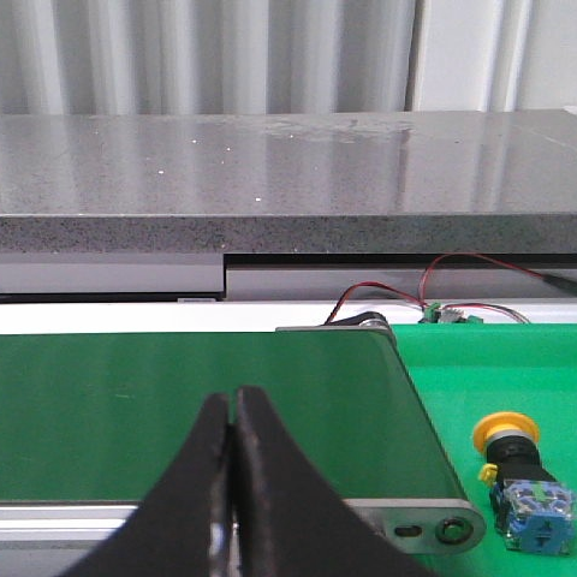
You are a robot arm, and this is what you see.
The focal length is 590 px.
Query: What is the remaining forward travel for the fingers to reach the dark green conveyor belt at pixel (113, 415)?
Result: 173 millimeters
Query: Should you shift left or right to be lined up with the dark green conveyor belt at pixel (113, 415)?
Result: left
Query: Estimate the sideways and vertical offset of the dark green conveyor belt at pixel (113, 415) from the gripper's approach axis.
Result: 66 millimeters to the left and 111 millimeters down
